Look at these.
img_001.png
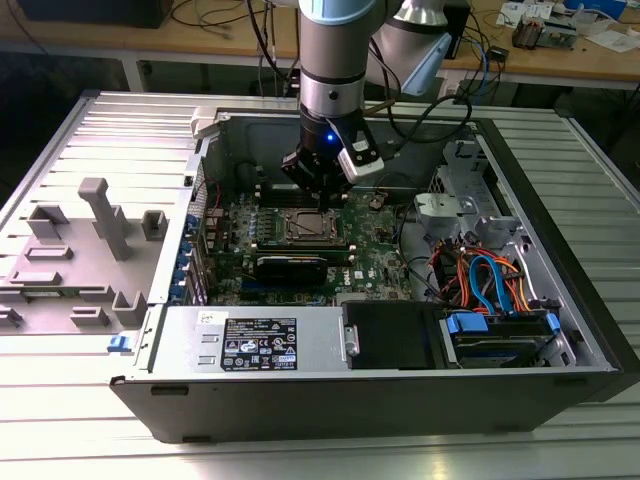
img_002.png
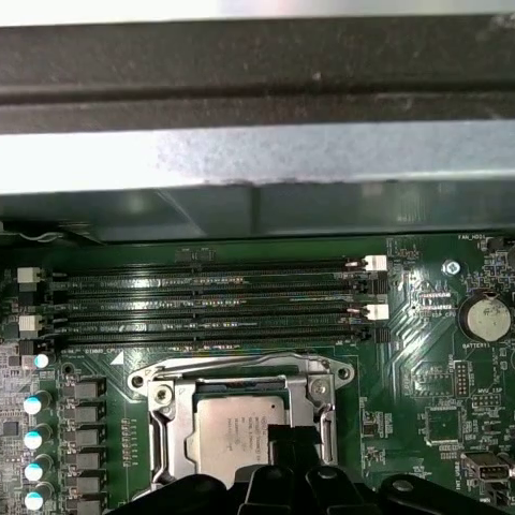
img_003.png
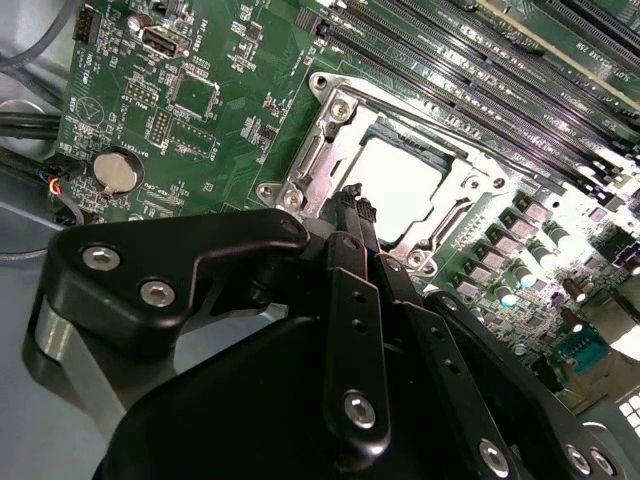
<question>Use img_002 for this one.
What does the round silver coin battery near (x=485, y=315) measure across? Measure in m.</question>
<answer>My estimate is 0.023 m.</answer>
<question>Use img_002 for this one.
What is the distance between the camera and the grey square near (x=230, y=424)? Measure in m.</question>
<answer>It's about 0.185 m away.</answer>
